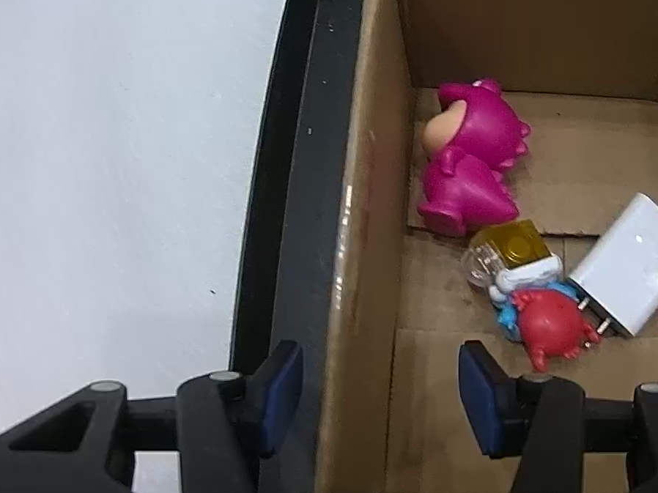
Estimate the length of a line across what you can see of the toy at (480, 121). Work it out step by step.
Real span ≈ 3.6 cm
Opposite edges: (441, 113), (529, 133)
Span in pixels = √((529 − 441)² + (133 − 113)²) = 90 px
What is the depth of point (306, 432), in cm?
21.7
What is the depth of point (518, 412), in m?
0.10
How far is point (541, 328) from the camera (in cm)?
18.2
